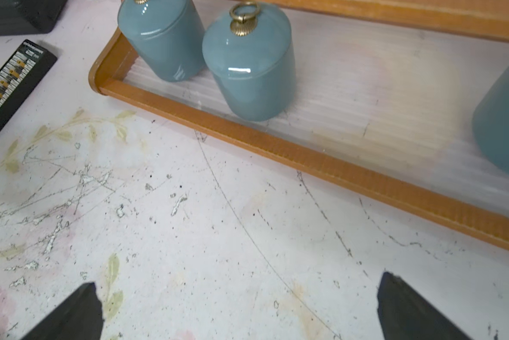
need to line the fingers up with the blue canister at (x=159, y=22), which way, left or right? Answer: left
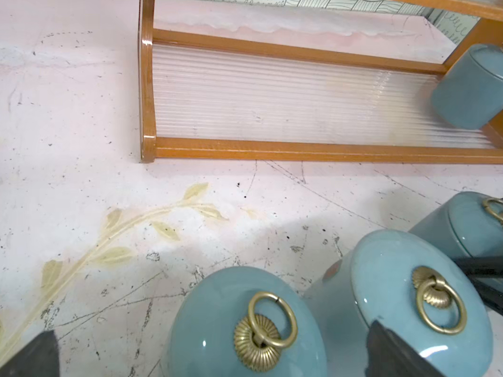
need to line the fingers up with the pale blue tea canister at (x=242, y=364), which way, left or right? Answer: right
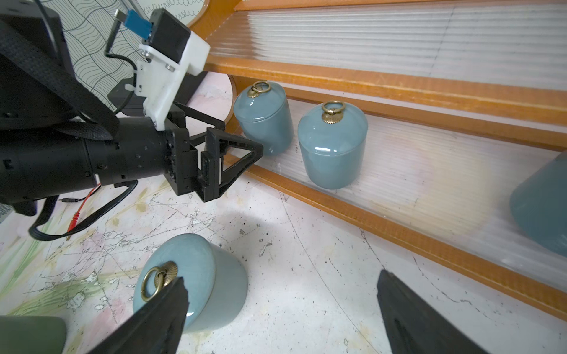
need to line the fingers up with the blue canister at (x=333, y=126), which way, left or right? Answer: right
